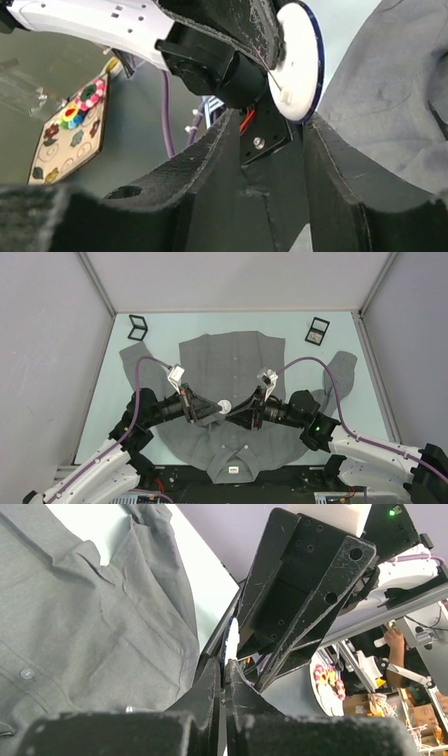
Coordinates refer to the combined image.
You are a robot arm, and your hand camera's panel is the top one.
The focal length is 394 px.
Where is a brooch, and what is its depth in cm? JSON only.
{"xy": [297, 77], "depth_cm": 13.5}
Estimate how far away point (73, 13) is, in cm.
43.7
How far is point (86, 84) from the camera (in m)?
0.826
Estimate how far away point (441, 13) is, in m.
0.390
